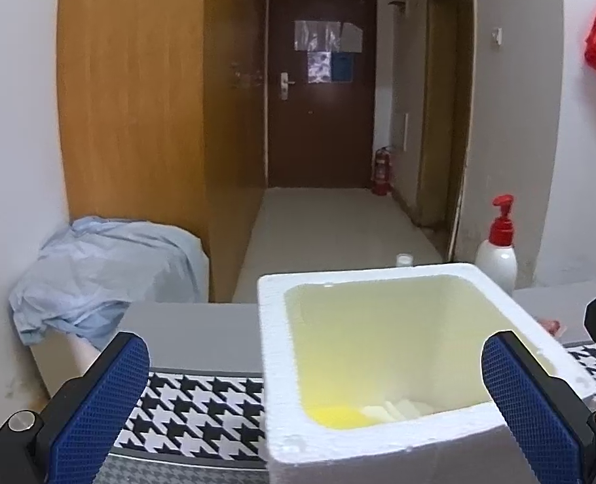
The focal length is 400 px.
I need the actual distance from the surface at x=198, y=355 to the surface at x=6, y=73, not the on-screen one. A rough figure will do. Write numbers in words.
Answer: one hundred twelve centimetres
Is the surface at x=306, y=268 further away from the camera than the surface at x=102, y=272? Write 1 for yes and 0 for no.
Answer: 1
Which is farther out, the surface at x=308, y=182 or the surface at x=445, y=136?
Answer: the surface at x=308, y=182
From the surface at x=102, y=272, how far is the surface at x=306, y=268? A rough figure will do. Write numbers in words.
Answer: one hundred thirty-nine centimetres
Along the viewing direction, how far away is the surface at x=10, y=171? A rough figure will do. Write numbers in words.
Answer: one hundred three centimetres
